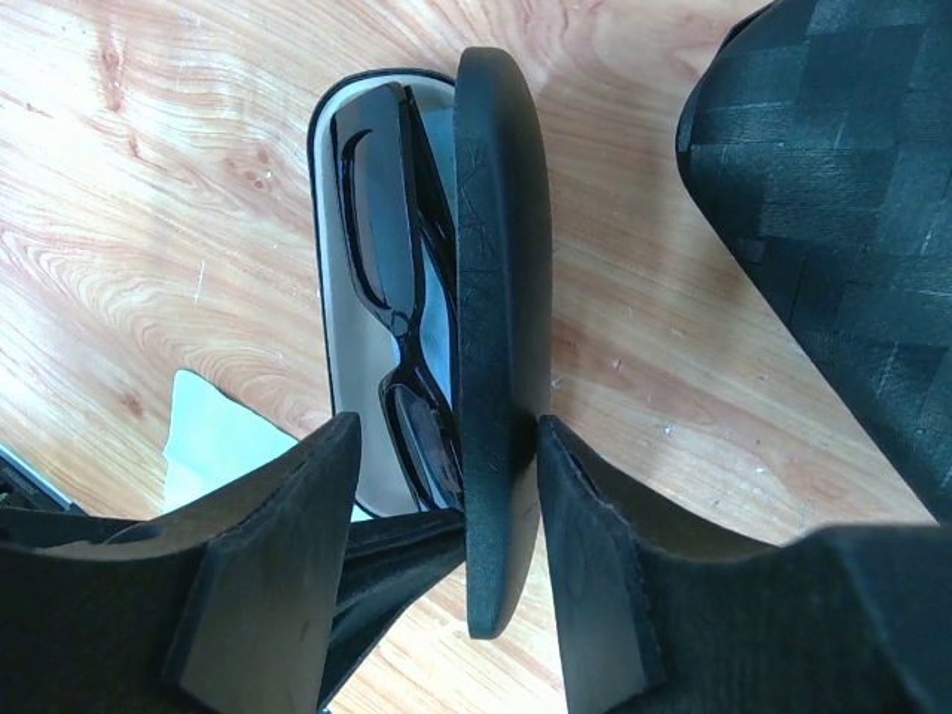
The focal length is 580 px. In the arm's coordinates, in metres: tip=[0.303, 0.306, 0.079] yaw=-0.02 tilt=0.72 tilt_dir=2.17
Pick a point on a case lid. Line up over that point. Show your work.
Case lid: at (503, 219)
Where the gripper would land: (533, 361)
Gap right in the image ≈ 0.019 m, after correcting for the viewing angle (in raw pixels, the point is left of the landing spot)
Gap up in the image ≈ 0.054 m
Image right, in the arm's axes = (cos(yaw), sin(yaw)) = (cos(-0.02), sin(-0.02)) = (1.000, -0.020)
Image up, in the arm's axes = (-sin(yaw), cos(yaw)) = (0.020, 1.000)
Move = gap right * image right + gap up * image up = 0.019 * (1.000, -0.020) + 0.054 * (0.020, 1.000) = (0.020, 0.054) m
Target = tip + move = (0.303, 0.306) + (0.020, 0.054) = (0.323, 0.360) m
Distance to move = sqrt(0.020^2 + 0.054^2) = 0.058 m
Lined up before moving (within 0.02 m)? 0.058 >= 0.02, so no
